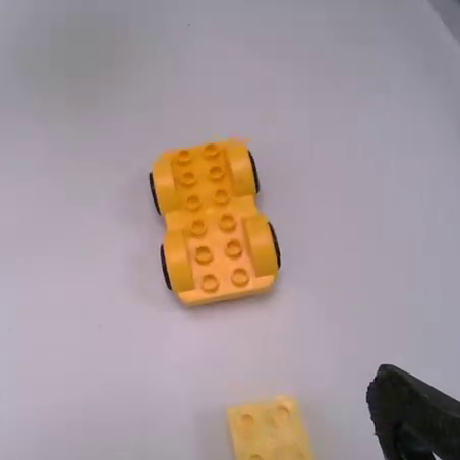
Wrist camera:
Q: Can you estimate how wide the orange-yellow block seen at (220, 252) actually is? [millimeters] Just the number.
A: 52
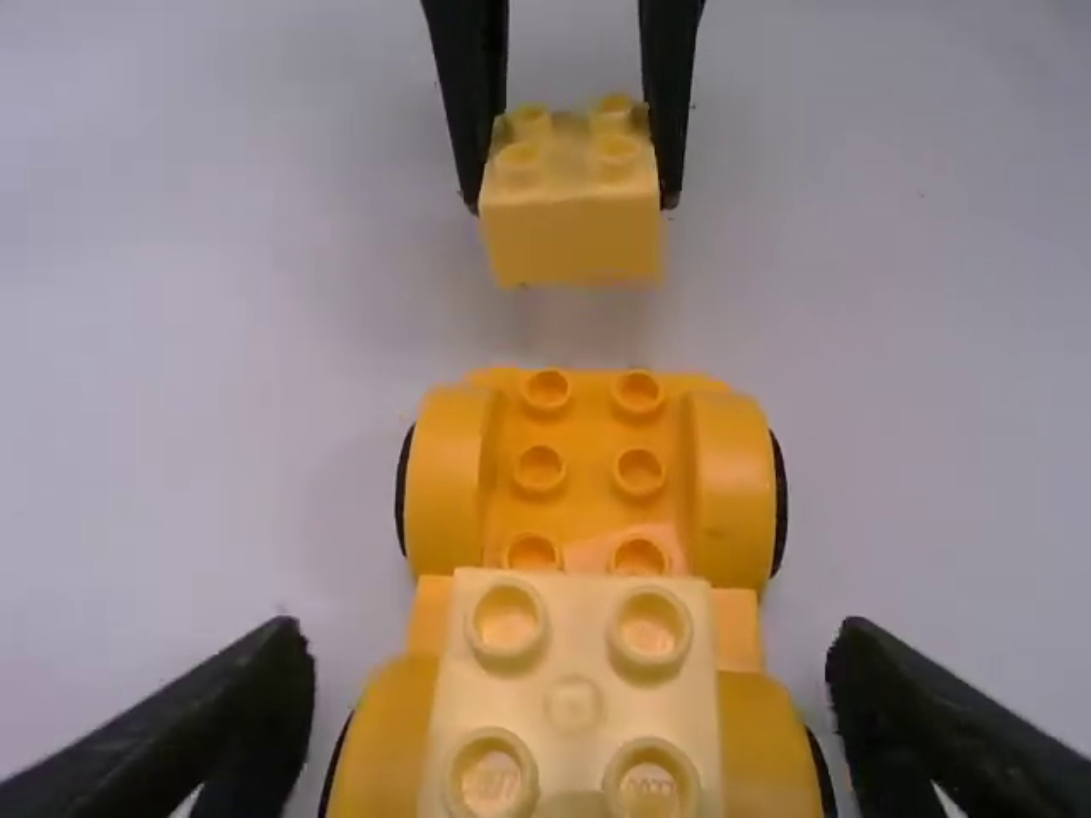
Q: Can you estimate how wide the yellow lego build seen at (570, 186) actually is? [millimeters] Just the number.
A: 32
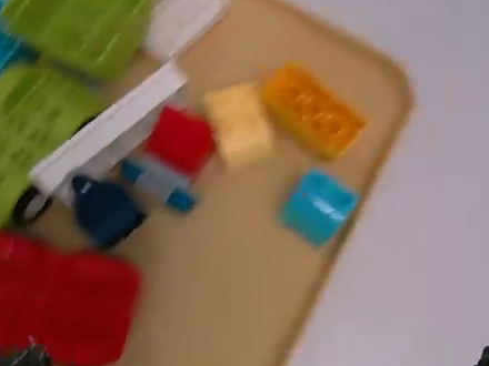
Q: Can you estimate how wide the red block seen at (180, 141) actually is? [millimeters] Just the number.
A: 35
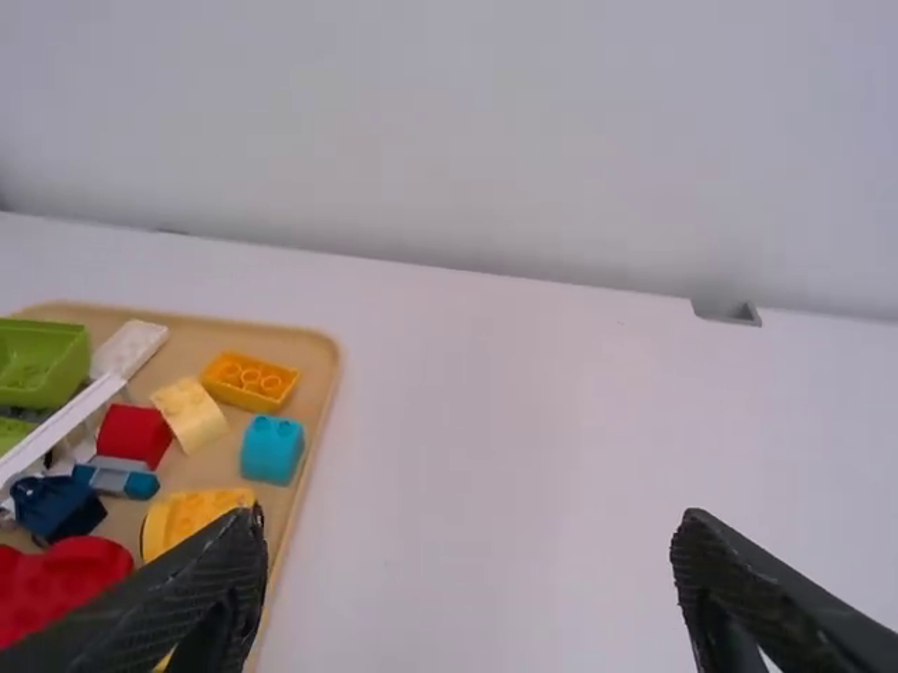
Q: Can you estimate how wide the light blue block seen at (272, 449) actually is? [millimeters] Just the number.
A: 36
